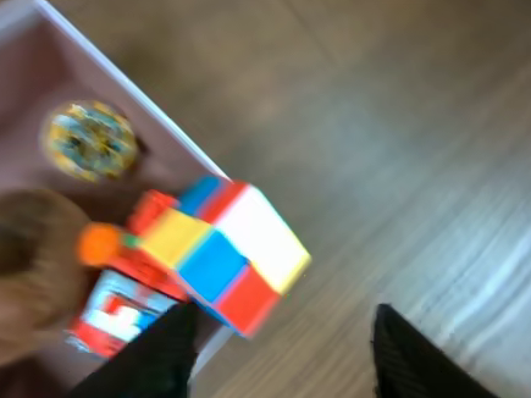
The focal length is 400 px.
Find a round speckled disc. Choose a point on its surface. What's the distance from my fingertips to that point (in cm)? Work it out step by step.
Where the fingertips would meet: at (281, 323), depth ≈ 9.5 cm
Round speckled disc: at (89, 139), depth ≈ 24.8 cm
Ahead = object depth − fingertip depth = 24.8 − 9.5 = 15.3 cm
Right of the fingertips ≈ -12.2 cm
Down from the fingertips ≈ -6.1 cm
Distance = √(ahead² + right² + down²) = √(15.3² + (-12.2)² + (-6.1)²) = 20.5 cm
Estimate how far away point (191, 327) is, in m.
0.091
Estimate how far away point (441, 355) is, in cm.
6.8
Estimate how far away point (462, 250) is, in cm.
34.4
